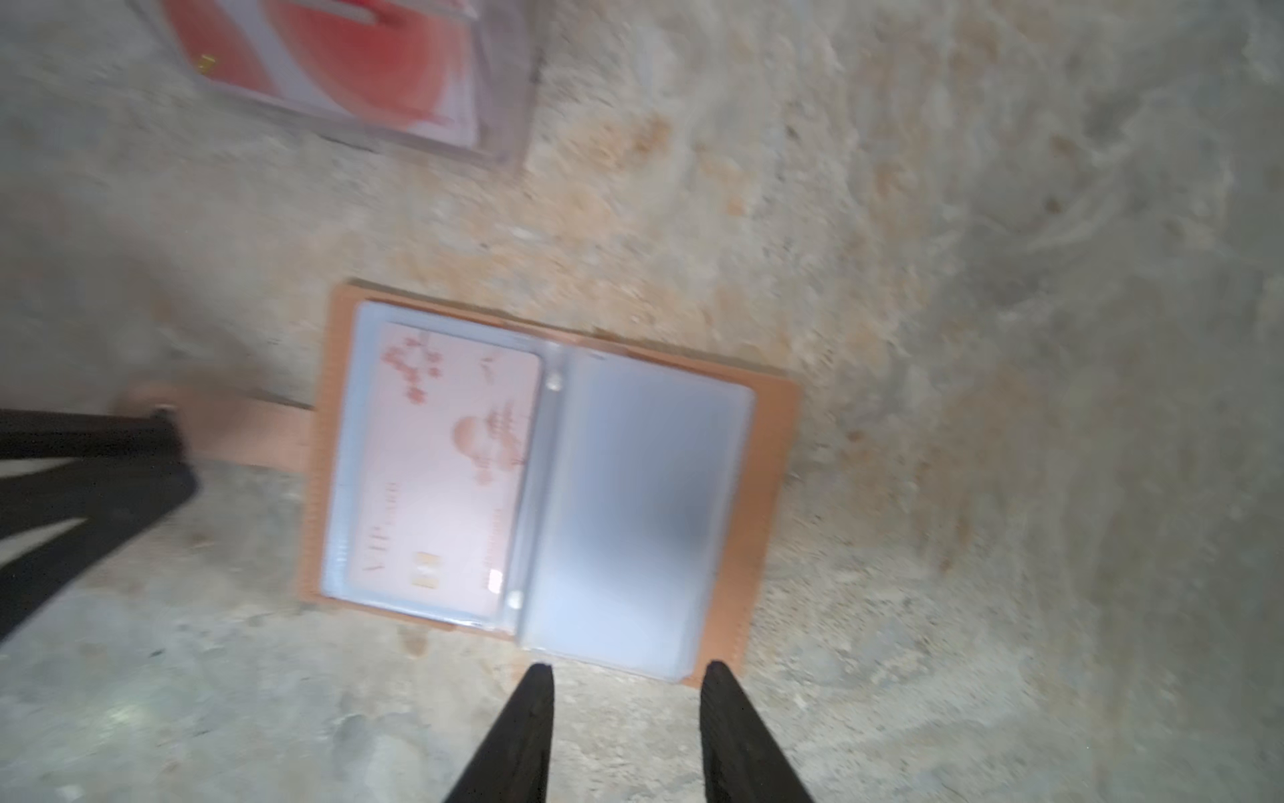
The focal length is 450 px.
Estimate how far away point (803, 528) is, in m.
0.161
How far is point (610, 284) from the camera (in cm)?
15.5
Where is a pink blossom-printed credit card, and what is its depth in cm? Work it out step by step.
Location: (452, 389)
Endpoints: (363, 457), (521, 486)
Span in pixels = sqrt((521 - 363)**2 + (486 - 457)**2) = 161 px
Real span ~ 5.6 cm
Depth = focal length * real span / span in pixels = 450 * 5.6 / 161 = 15.7 cm
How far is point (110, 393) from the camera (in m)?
0.160
